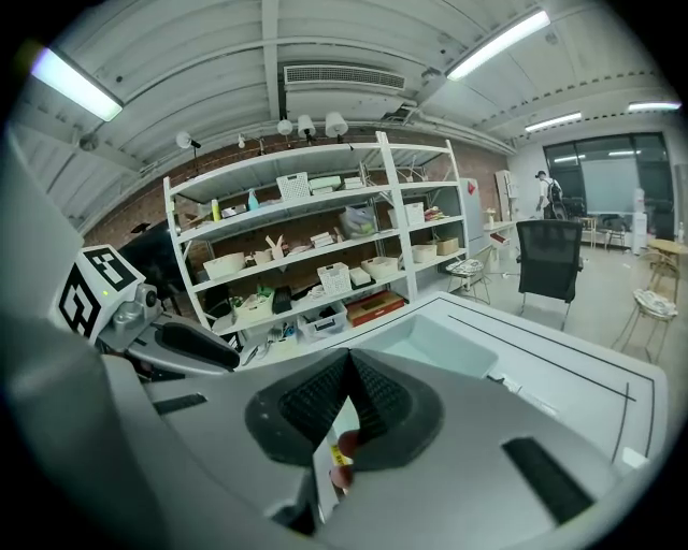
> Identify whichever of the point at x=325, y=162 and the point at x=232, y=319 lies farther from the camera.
The point at x=325, y=162
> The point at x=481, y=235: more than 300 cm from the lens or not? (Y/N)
N
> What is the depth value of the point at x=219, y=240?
161 cm
